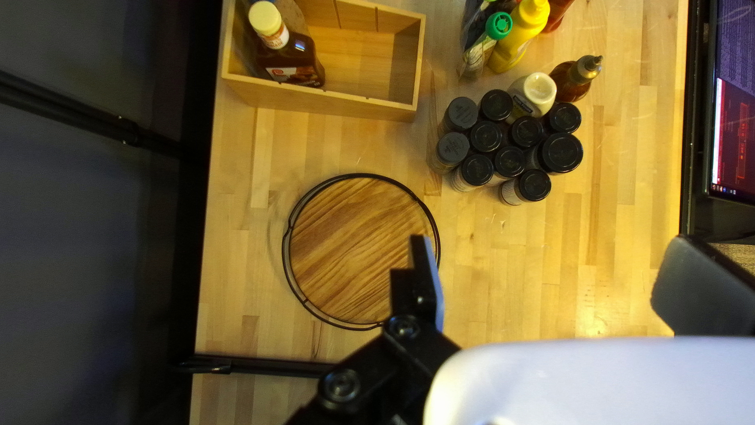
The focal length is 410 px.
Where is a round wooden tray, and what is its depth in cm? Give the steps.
Location: (358, 216)
Endpoints: (302, 302), (409, 189)
Size in the image = √((409 - 302)² + (302 - 189)²) = 156 px
Real size ≈ 24.4 cm
Depth = focal length · real size / size in the image = 410 · 24.4 / 156 = 64.1 cm
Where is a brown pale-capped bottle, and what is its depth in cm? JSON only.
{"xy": [572, 74], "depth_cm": 53.6}
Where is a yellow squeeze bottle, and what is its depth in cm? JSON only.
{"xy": [507, 50], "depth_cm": 60.3}
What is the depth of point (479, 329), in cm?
66.6
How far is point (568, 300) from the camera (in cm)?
66.6
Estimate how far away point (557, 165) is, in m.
0.55
